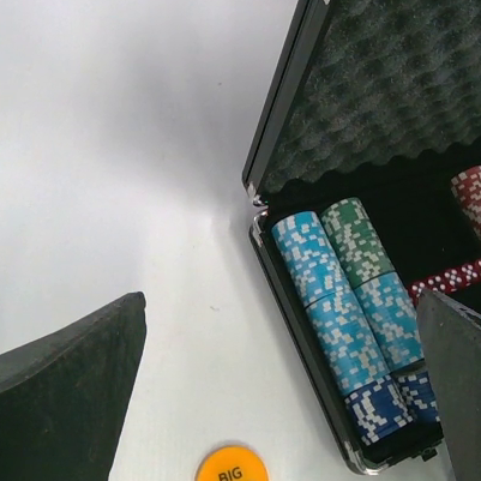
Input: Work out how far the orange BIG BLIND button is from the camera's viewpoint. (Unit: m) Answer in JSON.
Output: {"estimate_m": 0.314}
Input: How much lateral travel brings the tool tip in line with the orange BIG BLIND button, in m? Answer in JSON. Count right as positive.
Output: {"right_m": -0.034}
